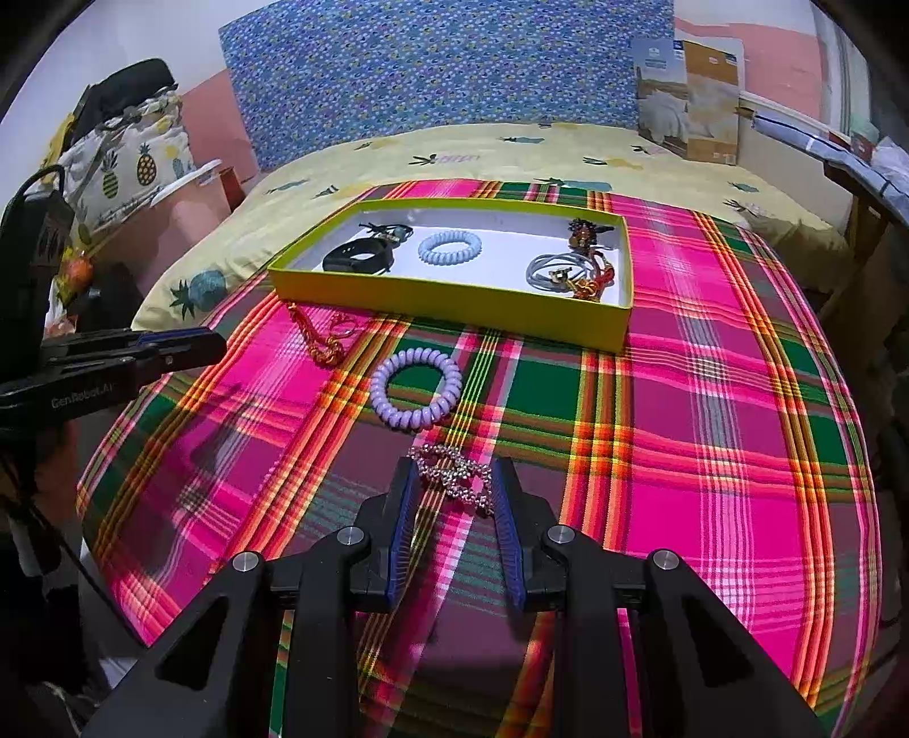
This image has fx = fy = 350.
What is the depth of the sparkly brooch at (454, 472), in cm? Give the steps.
Actual span ≈ 1.9 cm
Edges: (444, 492), (464, 457)
Apparent span = √((464 - 444)² + (492 - 457)²) = 40 px
Depth = focal length · actual span / apparent span = 350 · 1.9 / 40 = 16.6 cm
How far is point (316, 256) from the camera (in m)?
0.31
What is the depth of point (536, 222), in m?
0.30
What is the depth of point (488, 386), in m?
0.19
